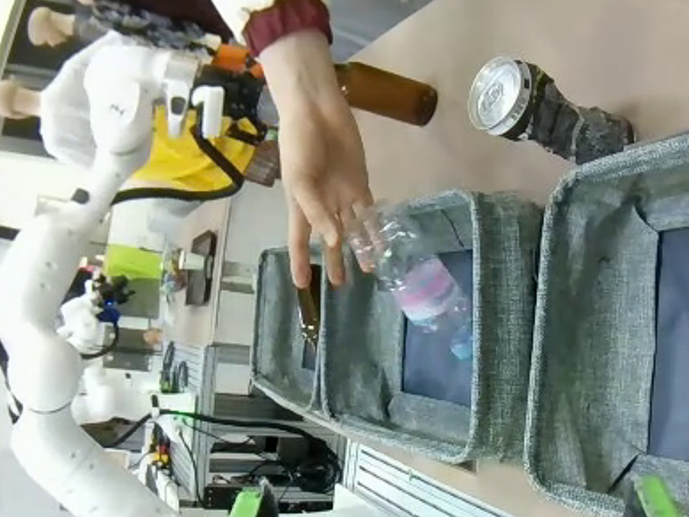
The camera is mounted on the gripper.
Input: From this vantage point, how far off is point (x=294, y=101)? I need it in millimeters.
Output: ~510 millimeters.
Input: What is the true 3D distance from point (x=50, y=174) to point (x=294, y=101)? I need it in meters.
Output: ~5.594 meters.
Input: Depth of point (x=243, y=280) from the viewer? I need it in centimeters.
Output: ~252.5 centimeters.
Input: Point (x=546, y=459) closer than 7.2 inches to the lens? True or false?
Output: False.
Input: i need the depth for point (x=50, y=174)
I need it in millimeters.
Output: ~5409 millimeters.
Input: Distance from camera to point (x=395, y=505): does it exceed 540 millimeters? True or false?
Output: True.
